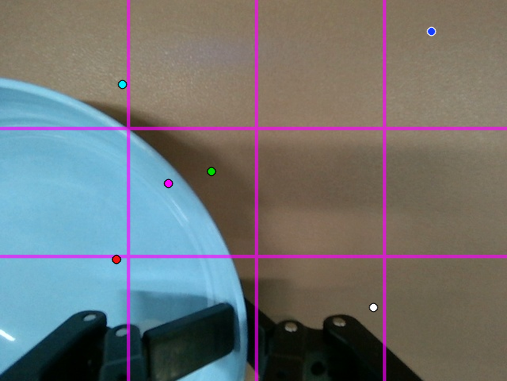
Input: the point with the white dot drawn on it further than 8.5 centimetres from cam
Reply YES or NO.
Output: YES
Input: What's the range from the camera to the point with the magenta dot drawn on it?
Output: ~12.5 centimetres
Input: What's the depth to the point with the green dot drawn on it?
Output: ~14.1 centimetres
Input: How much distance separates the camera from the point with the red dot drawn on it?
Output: ~14.7 centimetres
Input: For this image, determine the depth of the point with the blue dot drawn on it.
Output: ~12.9 centimetres
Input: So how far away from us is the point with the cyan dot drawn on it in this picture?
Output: ~13.4 centimetres
